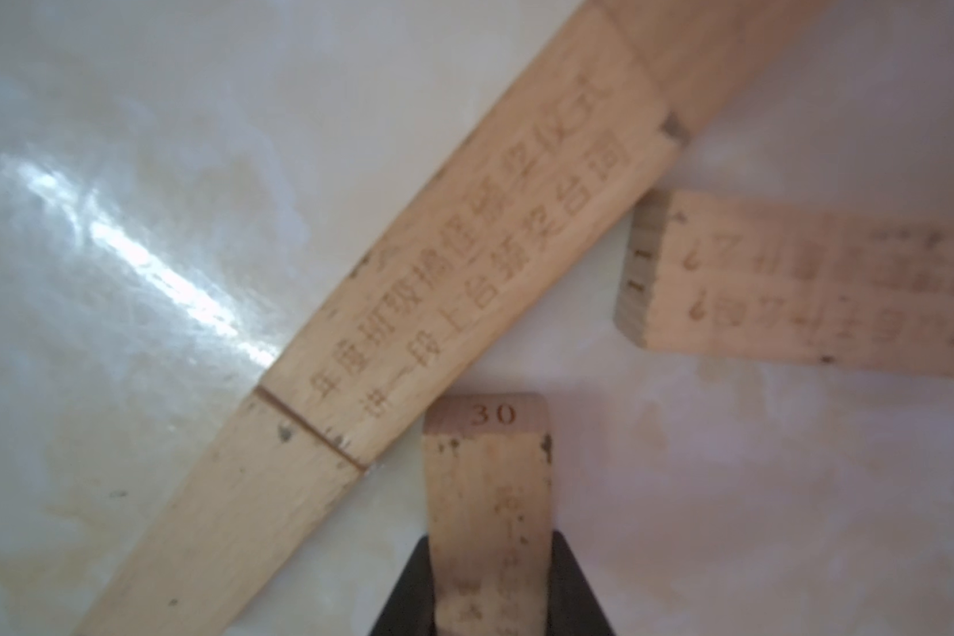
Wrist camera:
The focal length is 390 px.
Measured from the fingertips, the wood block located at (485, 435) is 0.040m away.
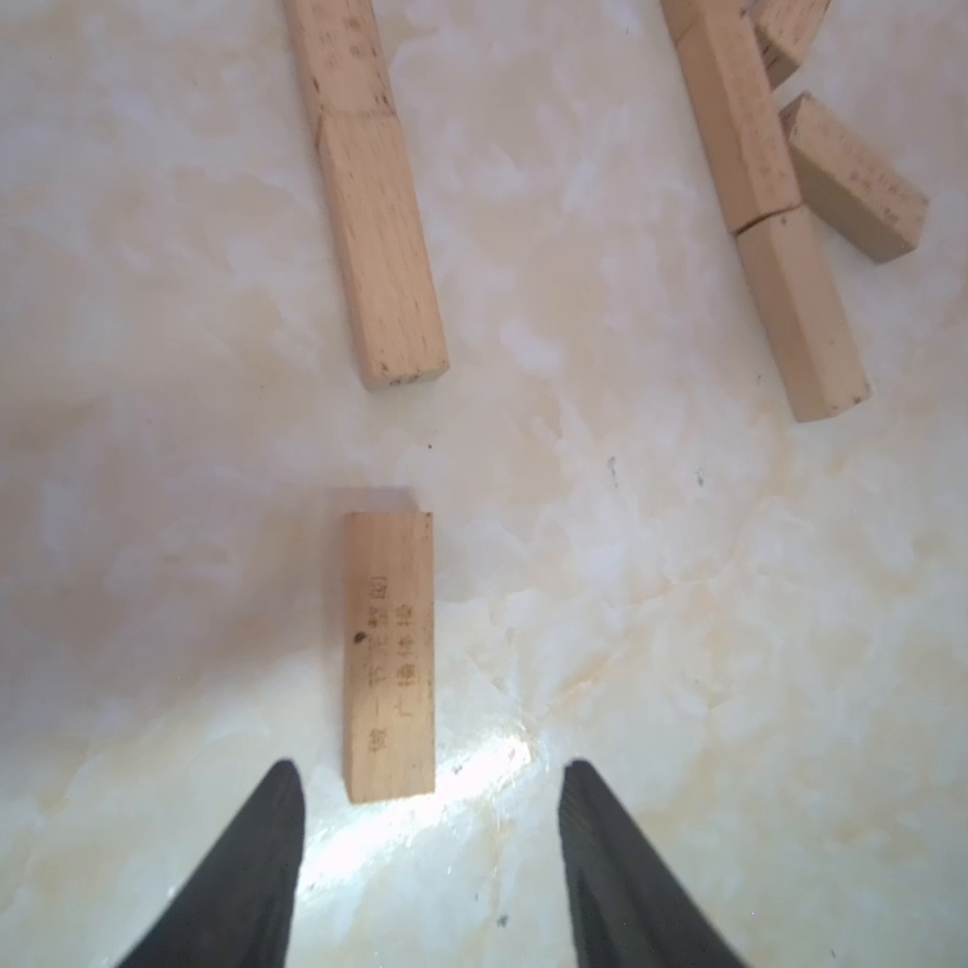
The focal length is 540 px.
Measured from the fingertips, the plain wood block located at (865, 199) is 0.270m away.
